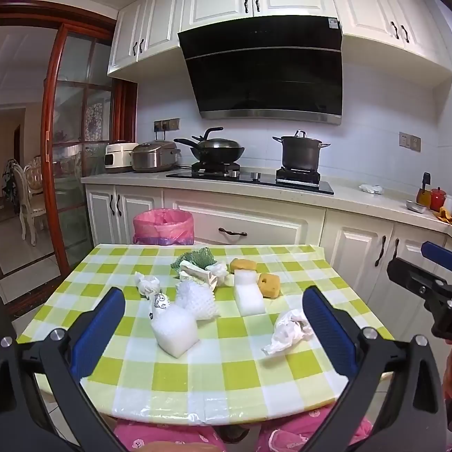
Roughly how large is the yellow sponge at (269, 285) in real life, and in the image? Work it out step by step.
Physical size ≈ 5.4 cm
Endpoints: (257, 283), (280, 288)
Apparent size = √((280 - 257)² + (288 - 283)²) = 24 px
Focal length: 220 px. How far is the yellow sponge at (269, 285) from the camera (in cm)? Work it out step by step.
Distance from the camera = focal length × physical size / apparent size = 220 × 5.4 / 24 = 49.5 cm
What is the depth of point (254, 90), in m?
1.025
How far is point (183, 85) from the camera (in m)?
1.367
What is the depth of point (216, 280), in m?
0.502
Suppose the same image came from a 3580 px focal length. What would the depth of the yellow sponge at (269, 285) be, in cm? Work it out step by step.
Distance from the camera = focal length × physical size / apparent size = 3580 × 5.4 / 24 = 805.5 cm
